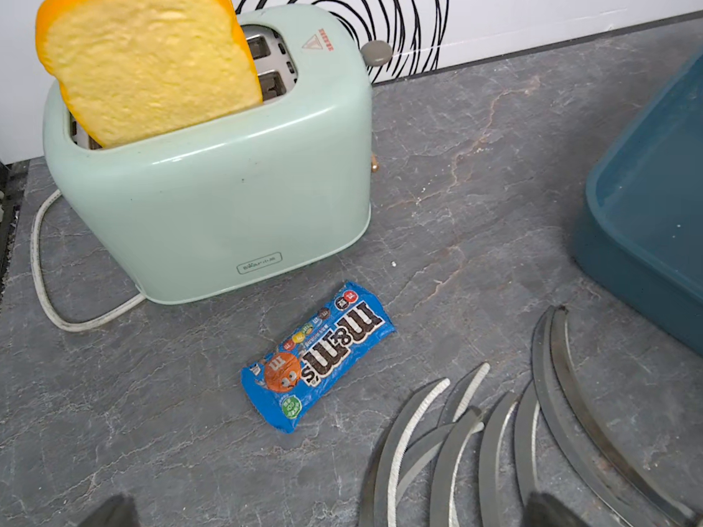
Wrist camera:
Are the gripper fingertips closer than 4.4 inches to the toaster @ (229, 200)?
No
